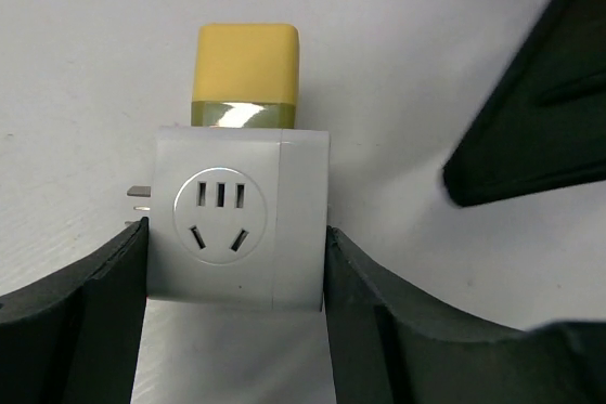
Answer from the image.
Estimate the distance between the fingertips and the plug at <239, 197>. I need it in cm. About 1.7 centimeters.
